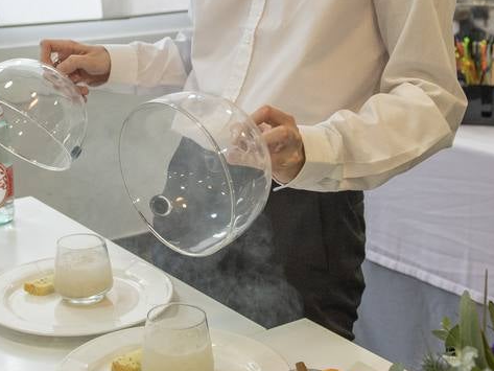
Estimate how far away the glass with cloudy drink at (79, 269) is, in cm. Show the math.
Opposite edges: (83, 233), (83, 305)
True size ~ 11.1 cm
Apparent size = 305 - 233 = 72 px
Focal length ~ 960 px
Depth = focal length * true size / apparent size = 960 * 11.1 / 72 = 148.0 cm
